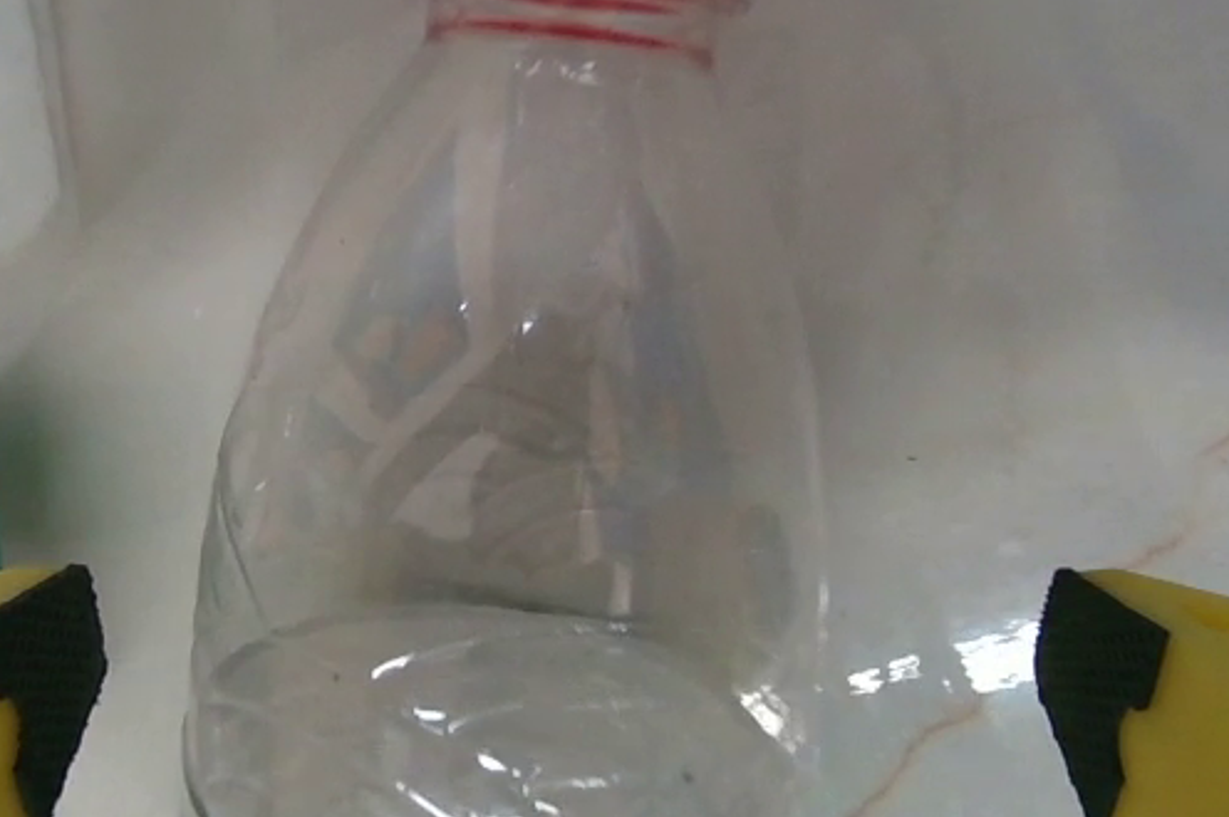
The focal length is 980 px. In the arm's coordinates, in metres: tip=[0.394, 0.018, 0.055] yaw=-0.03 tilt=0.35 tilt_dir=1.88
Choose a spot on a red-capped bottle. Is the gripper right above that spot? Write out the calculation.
Red-capped bottle: at (514, 422)
Where the gripper would land: (597, 510)
Error right in the image ≈ -0.010 m
Error up in the image ≈ 0.012 m
Image right, in the arm's axes = (cos(yaw), sin(yaw)) = (cos(-0.03), sin(-0.03)) = (1.000, -0.030)
Image up, in the arm's axes = (-sin(yaw), cos(yaw)) = (0.030, 1.000)
Move = error right * image right + error up * image up = -0.010 * (1.000, -0.030) + 0.012 * (0.030, 1.000) = (-0.010, 0.012) m
New position = tip + move = (0.394, 0.018) + (-0.010, 0.012) = (0.384, 0.030) m
Length of the move = sqrt((-0.010)^2 + 0.012^2) = 0.016 m
Lined up (within 0.02 m)? 0.016 < 0.02, so yes
